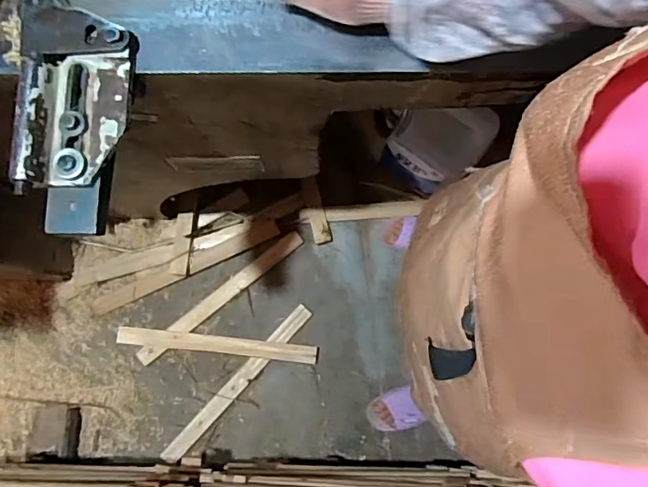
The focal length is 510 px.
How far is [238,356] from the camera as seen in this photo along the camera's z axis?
4.201ft

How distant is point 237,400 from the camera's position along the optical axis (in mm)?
1276

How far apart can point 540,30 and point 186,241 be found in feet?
3.430

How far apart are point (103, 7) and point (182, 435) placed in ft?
3.289

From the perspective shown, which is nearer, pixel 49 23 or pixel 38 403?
pixel 49 23

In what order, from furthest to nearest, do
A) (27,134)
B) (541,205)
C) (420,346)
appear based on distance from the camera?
(420,346)
(27,134)
(541,205)

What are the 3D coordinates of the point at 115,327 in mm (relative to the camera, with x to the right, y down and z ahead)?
(-533, 215, 1314)

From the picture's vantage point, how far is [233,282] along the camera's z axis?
1320 mm

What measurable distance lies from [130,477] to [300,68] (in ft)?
2.609

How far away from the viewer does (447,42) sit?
51.4cm

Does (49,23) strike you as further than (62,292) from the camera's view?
No

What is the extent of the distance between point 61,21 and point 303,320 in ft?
2.940

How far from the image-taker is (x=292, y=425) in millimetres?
1266

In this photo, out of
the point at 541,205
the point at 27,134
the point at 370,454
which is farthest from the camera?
the point at 370,454

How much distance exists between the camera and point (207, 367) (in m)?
1.284

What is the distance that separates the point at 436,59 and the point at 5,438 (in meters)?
1.319

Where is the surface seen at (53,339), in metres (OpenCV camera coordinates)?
(-0.686, 0.244, 1.305)

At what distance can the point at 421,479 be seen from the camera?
0.982m

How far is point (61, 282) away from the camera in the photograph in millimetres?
1318

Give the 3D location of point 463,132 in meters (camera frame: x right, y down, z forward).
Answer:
(0.307, -0.244, 1.120)

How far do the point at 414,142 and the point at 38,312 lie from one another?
1029mm

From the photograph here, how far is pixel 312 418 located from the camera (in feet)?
4.154

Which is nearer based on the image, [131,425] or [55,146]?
[55,146]
